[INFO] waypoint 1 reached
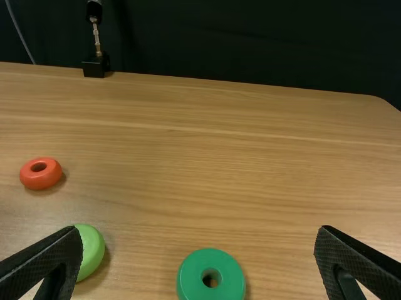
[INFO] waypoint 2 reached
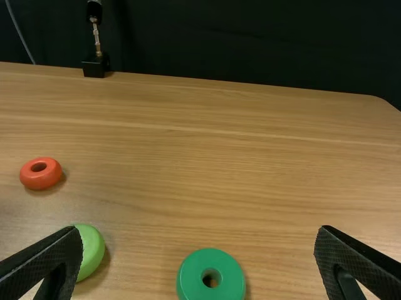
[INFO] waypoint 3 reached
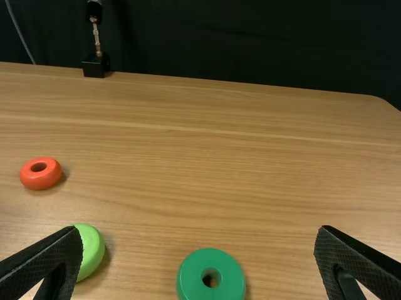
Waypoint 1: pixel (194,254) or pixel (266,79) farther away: Pixel (266,79)
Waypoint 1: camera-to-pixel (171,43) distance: 642 millimeters
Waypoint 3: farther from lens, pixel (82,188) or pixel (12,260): Pixel (82,188)
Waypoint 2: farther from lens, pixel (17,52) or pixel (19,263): Pixel (17,52)
